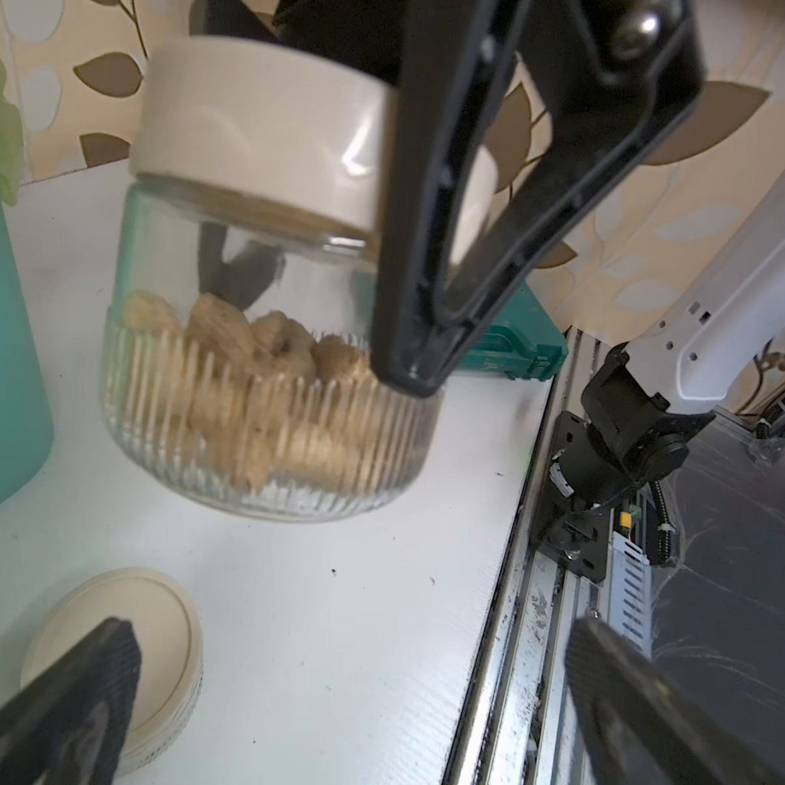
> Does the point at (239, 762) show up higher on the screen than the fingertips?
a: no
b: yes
a
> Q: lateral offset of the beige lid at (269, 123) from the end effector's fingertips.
left by 1.5 cm
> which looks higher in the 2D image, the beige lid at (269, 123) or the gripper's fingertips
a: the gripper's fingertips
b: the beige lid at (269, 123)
b
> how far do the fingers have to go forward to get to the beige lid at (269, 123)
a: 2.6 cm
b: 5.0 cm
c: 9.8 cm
a
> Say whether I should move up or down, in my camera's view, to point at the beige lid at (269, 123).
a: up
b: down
a
